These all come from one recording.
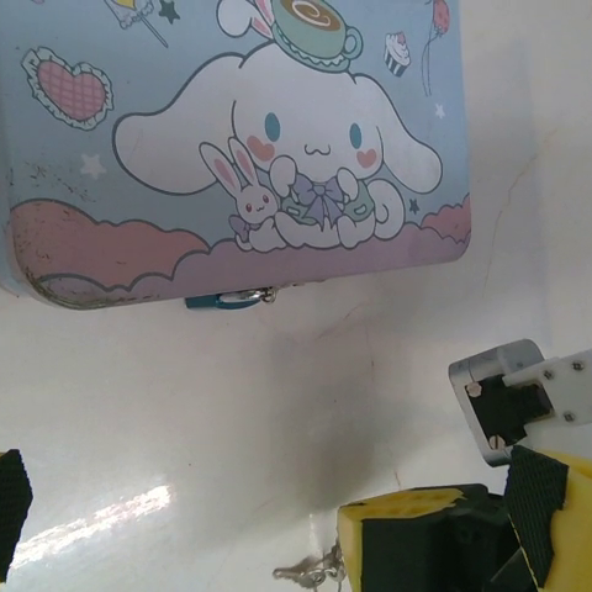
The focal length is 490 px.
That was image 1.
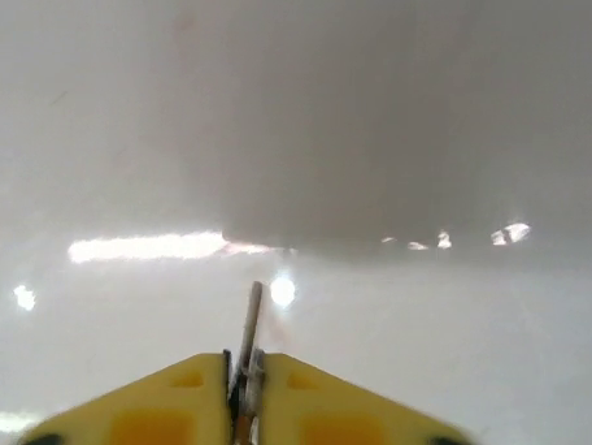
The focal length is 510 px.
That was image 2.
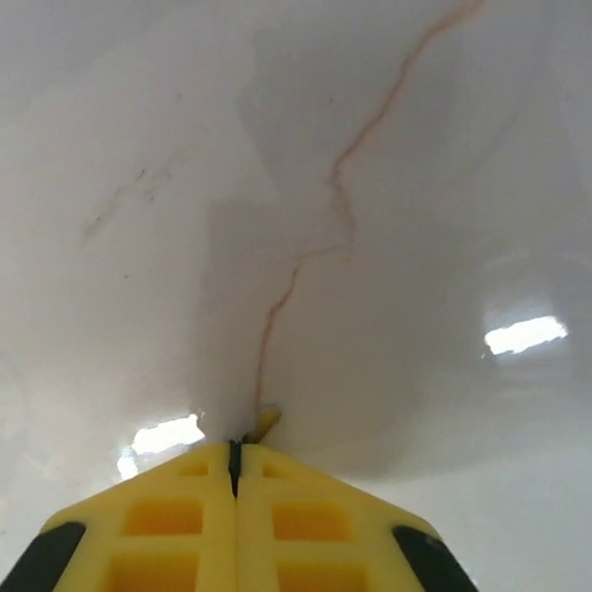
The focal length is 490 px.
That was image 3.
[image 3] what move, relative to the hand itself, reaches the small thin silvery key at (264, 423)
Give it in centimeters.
0.5 centimetres to the right, then 0.9 centimetres up, then 0.3 centimetres forward

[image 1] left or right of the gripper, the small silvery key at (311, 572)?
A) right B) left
A) right

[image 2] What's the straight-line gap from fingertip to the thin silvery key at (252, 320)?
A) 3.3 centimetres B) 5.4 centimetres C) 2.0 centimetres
A) 3.3 centimetres

